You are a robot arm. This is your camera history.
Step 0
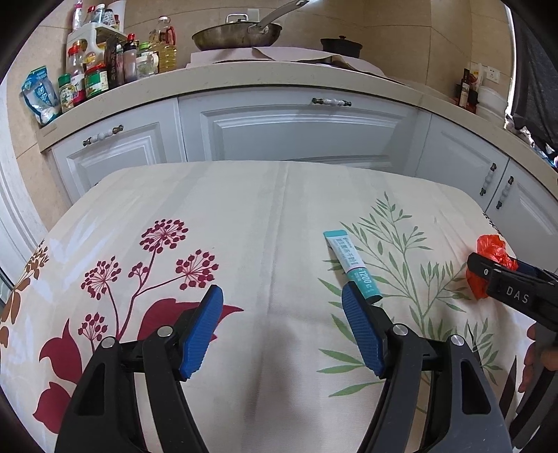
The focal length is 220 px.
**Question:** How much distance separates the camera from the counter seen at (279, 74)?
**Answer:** 39.8 cm

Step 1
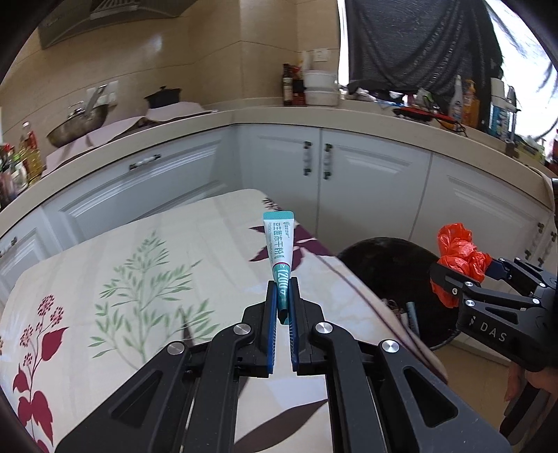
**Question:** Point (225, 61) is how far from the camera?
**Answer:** 77.3 cm

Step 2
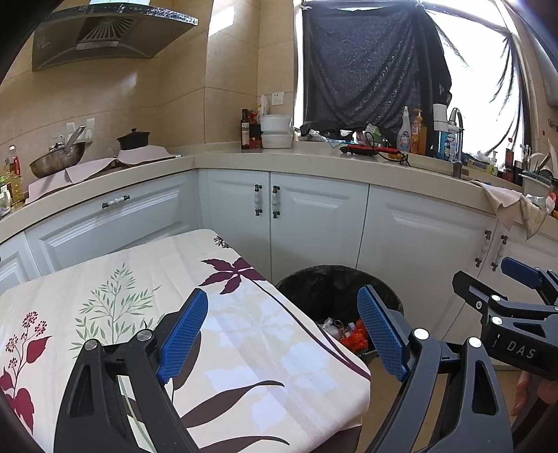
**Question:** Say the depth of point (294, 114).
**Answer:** 113.9 cm

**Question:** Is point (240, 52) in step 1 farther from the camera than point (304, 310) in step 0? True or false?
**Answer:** true

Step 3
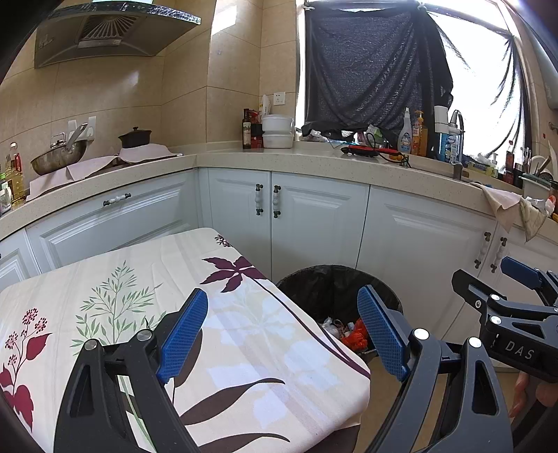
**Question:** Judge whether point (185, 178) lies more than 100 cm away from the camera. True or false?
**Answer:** false

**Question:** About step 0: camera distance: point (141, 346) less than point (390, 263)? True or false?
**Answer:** true

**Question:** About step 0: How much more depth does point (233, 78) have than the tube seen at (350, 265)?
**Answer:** 20.6 cm

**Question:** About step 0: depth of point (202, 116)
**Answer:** 42.4 cm

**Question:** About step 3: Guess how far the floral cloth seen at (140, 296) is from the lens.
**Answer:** 29.0 cm

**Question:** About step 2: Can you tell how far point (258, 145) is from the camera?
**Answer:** 114.5 cm

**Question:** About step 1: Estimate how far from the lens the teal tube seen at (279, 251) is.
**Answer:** 13.6 cm

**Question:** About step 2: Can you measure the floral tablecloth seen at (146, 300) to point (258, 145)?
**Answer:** 106.1 cm

